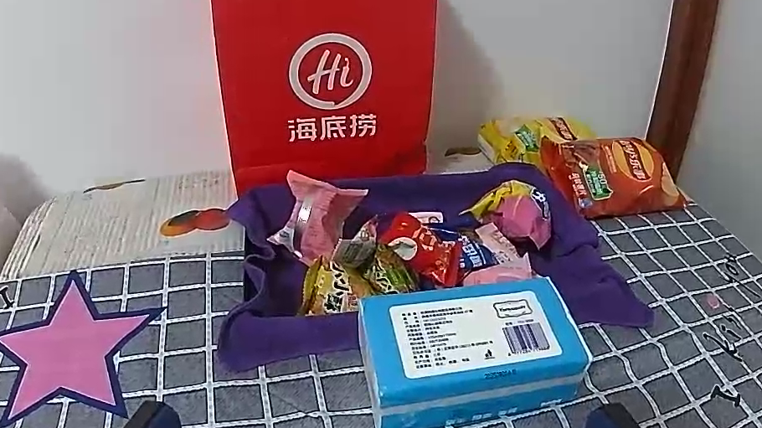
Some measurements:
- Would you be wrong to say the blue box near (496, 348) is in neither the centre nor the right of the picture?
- yes
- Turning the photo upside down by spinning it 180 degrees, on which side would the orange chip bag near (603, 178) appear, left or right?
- left
